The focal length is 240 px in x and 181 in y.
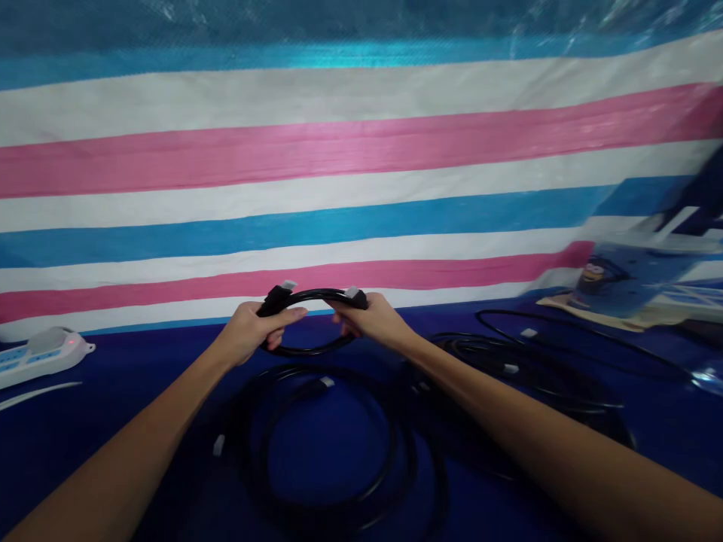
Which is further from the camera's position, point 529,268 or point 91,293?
point 529,268

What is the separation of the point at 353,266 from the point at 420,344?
20.0 cm

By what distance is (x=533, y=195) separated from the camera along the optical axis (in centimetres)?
44.0

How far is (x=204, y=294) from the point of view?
375 mm

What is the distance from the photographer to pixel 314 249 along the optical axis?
0.387 metres

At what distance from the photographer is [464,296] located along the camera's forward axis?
0.518 m

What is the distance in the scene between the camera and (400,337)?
277 millimetres

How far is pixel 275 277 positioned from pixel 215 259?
11.0cm

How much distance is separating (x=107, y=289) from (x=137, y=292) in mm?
51

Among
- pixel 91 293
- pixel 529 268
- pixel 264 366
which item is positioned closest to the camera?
pixel 264 366

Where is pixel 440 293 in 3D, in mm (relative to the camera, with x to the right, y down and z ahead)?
(133, 53, 502)

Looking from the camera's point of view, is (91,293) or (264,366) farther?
(91,293)

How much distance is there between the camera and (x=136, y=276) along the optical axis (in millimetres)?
300

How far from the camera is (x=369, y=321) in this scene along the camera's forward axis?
0.924 ft

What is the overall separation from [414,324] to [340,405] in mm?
323

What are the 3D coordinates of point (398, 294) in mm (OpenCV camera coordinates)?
(61, 56, 480)

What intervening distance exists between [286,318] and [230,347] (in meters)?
0.067

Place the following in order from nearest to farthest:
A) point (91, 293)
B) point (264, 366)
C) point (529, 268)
1. point (264, 366)
2. point (91, 293)
3. point (529, 268)

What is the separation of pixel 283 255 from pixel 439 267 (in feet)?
0.893

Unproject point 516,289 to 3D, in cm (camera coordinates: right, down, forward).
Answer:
(26.8, 4.4, 55.4)

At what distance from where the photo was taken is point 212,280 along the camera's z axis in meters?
0.360

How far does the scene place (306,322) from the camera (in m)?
0.421
